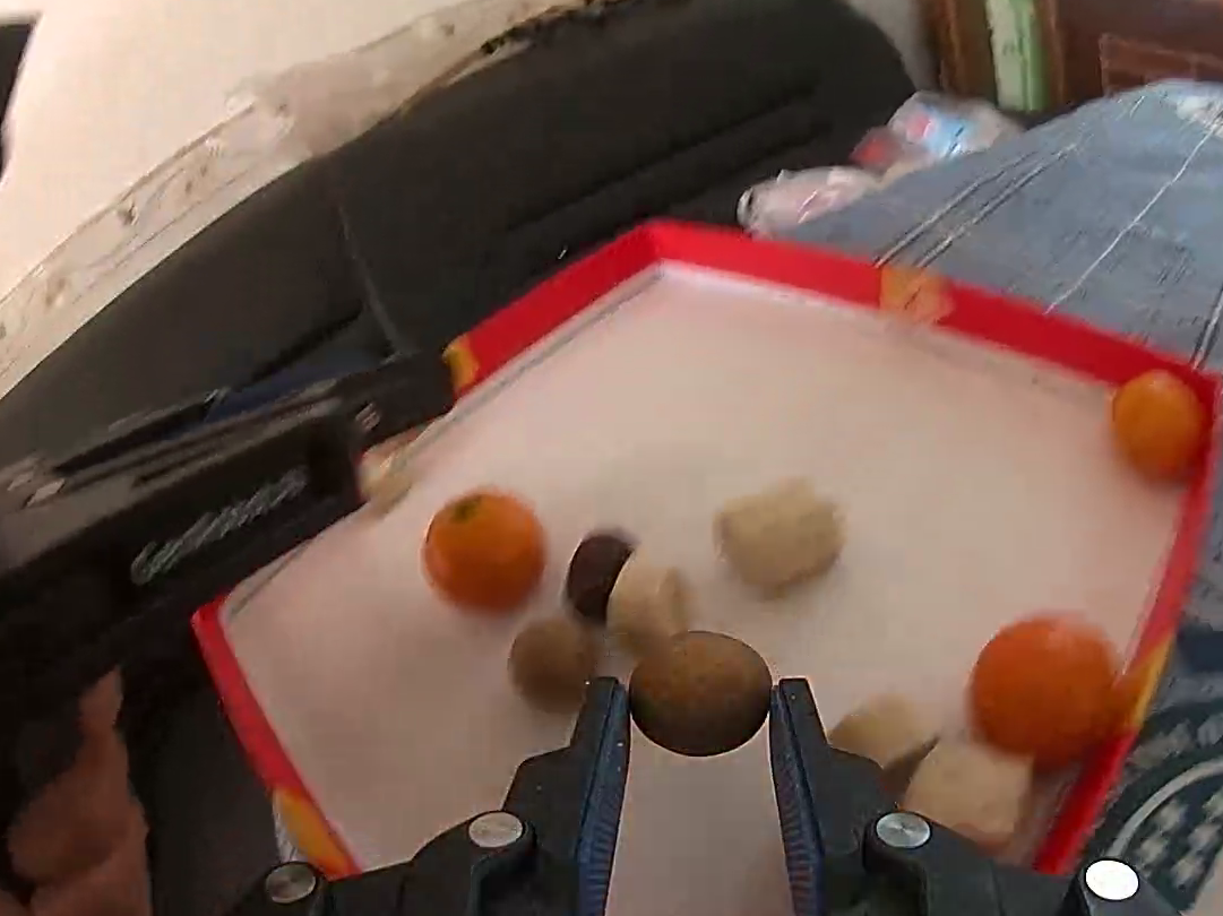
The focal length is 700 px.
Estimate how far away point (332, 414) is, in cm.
9.4
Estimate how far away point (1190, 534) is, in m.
0.14
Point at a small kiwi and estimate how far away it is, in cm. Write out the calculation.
Pixel: (703, 689)
Endpoints: (689, 755), (709, 632)
Size in pixels = sqrt((709 - 689)^2 + (755 - 632)^2) = 125 px
True size: about 2.2 cm
Depth = focal length * true size / size in pixels = 700 * 2.2 / 125 = 12.3 cm
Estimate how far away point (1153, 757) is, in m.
0.13
